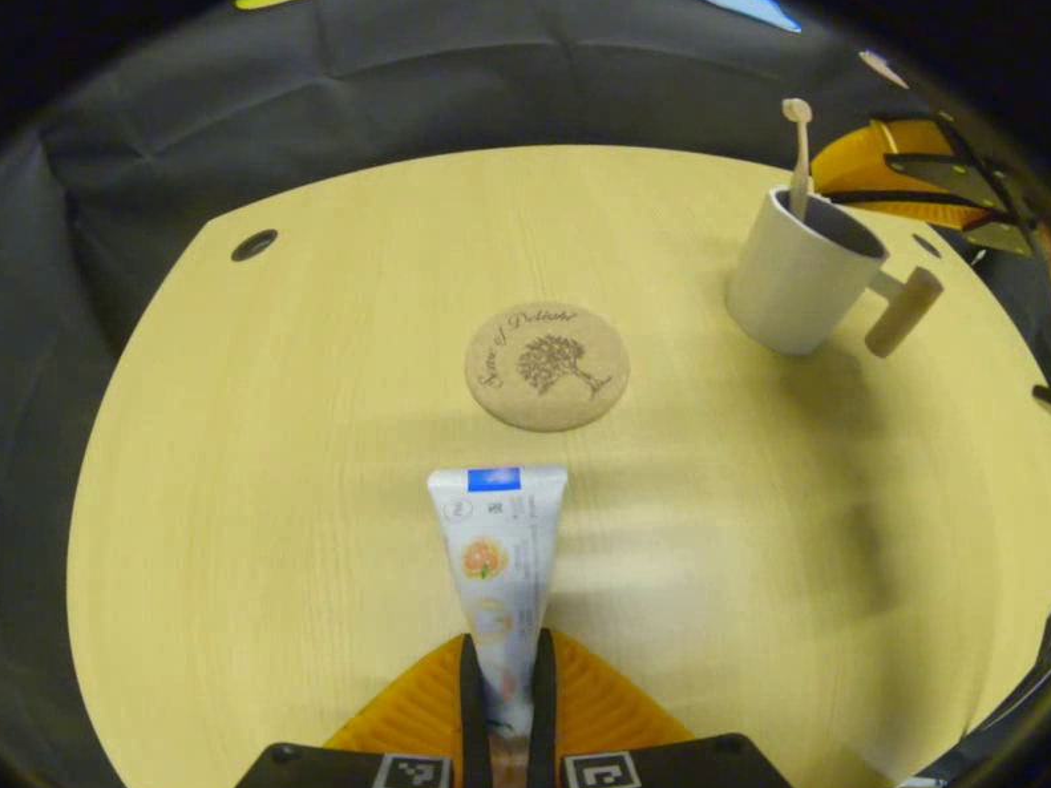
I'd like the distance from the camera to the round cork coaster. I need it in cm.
About 21.8 cm from the camera.
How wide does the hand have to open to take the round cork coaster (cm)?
About 8.7 cm across.
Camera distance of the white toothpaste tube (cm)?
Around 11.0 cm.
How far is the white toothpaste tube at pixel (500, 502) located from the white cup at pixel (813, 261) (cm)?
Somewhere around 20.7 cm.
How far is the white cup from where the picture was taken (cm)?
Approximately 14.9 cm.
